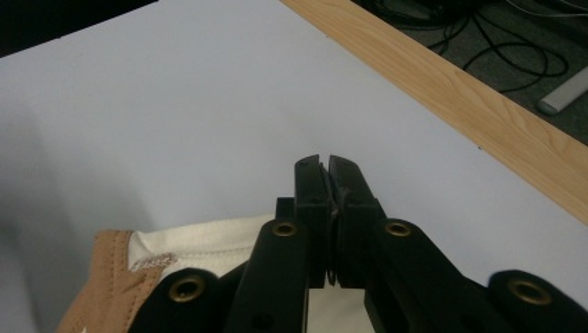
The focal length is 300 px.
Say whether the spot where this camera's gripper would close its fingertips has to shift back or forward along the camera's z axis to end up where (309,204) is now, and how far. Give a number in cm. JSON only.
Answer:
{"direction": "back", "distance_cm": 3.1}

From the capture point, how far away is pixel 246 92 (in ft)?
0.98

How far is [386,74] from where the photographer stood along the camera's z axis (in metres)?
0.34

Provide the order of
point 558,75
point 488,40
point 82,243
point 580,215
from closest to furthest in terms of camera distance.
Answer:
point 82,243 < point 580,215 < point 558,75 < point 488,40

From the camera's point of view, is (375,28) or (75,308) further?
(375,28)

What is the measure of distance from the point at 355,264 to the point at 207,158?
199mm

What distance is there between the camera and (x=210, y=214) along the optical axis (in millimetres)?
227

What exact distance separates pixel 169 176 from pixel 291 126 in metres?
0.11

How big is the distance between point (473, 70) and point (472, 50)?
12.1cm

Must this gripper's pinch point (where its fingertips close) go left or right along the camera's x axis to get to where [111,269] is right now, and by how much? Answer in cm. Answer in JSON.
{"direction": "left", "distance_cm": 12.8}

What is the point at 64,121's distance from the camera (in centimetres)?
28.4

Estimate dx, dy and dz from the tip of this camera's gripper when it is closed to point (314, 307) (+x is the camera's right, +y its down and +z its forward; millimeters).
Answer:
(5, 81, 78)

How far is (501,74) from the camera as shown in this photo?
119.1 centimetres

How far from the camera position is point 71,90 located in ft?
1.00

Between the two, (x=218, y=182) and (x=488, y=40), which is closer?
(x=218, y=182)

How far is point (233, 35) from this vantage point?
34.8cm

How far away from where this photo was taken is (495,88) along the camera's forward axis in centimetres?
115.3

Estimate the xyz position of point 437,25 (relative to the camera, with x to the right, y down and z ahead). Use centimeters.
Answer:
(65.4, -63.9, 135.0)

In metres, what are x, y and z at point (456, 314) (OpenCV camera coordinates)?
(0.027, 0.024, 0.049)

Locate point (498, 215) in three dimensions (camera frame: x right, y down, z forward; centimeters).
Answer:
(15.2, 3.6, 22.0)

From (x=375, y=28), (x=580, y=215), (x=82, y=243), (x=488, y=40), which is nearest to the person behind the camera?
(x=82, y=243)

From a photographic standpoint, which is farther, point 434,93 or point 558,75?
point 558,75

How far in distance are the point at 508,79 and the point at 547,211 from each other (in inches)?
47.97

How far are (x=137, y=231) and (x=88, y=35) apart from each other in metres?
0.28

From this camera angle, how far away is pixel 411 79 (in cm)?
32.9

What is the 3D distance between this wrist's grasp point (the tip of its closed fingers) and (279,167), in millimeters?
138

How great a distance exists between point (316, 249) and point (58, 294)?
0.687 ft
